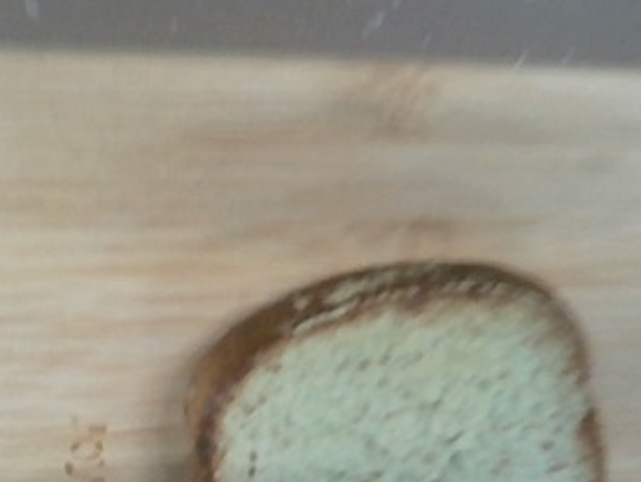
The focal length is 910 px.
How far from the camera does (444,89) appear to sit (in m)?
0.215

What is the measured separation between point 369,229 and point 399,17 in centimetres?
5.1

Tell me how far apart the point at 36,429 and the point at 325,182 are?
92 mm

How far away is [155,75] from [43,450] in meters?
0.094

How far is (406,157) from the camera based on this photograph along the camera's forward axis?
217 millimetres

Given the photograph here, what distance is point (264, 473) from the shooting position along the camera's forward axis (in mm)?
214

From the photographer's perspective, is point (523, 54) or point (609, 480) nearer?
point (523, 54)

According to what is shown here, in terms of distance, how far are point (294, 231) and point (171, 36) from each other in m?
0.053

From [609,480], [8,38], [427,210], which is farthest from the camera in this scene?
[609,480]

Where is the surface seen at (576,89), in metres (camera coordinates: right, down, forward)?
(0.061, -0.036, 0.223)

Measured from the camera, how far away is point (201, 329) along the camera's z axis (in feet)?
0.713

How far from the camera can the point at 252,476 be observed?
21.3cm

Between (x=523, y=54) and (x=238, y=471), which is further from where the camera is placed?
(x=523, y=54)

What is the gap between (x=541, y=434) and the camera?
23.0cm

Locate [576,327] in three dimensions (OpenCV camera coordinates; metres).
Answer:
(0.064, 0.022, 0.229)

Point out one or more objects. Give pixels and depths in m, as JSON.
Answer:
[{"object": "wooden cutting board", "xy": [101, 234], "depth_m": 0.205}]

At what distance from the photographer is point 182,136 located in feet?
0.668

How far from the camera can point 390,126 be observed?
0.704 feet
